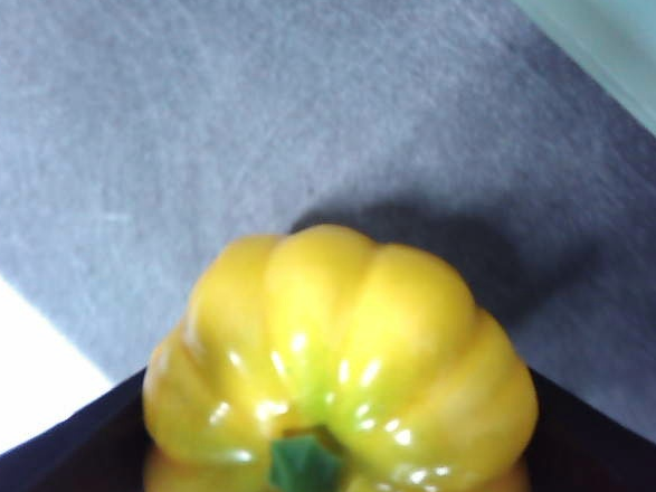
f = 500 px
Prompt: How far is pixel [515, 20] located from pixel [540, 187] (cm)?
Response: 3.9

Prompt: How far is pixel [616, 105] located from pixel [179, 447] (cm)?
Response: 11.8

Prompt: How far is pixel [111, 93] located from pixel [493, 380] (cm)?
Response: 12.3

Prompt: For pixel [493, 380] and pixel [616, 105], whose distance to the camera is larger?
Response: pixel [616, 105]

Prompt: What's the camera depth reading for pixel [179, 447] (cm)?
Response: 8.9

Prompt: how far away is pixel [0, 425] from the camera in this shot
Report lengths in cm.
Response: 17.0

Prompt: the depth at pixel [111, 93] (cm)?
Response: 14.1

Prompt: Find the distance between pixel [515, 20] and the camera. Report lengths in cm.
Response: 11.7

